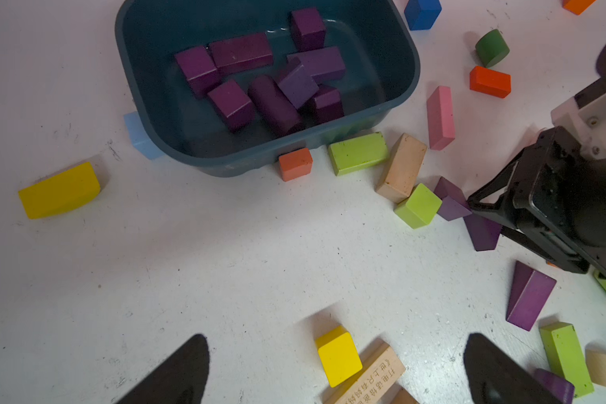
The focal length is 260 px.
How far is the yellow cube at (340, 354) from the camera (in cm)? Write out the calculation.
Real size ≈ 2.9 cm
Endpoints: (322, 362), (356, 348)
Size in the image = sqrt((356 - 322)^2 + (362 - 348)^2) = 37 px
Depth = focal length * real size / size in the image = 260 * 2.9 / 37 = 20.4 cm
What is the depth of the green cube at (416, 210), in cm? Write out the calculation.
Real size ≈ 3.8 cm
Endpoints: (406, 223), (433, 193)
Size in the image = sqrt((433 - 406)^2 + (223 - 193)^2) = 40 px
Depth = focal length * real size / size in the image = 260 * 3.8 / 40 = 24.7 cm
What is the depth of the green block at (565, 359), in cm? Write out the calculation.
Real size ≈ 3.4 cm
Endpoints: (549, 365), (583, 354)
Size in the image = sqrt((583 - 549)^2 + (365 - 354)^2) = 36 px
Depth = focal length * real size / size in the image = 260 * 3.4 / 36 = 24.6 cm
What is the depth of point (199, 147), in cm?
25.6
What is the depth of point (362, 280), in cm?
25.8
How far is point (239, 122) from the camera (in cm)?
25.6
